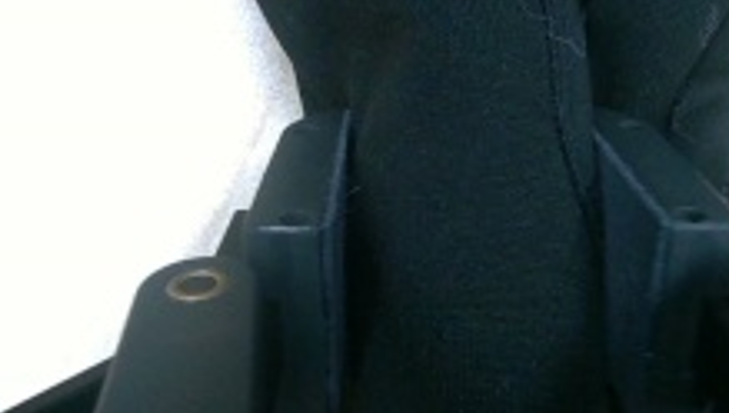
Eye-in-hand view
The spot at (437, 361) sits 3.5 inches from the camera.
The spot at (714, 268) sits 3.0 inches from the camera.
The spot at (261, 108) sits 4.5 inches from the camera.
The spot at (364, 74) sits 3.8 inches from the camera.
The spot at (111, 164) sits 4.6 inches from the camera.
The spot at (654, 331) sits 3.1 inches from the camera.
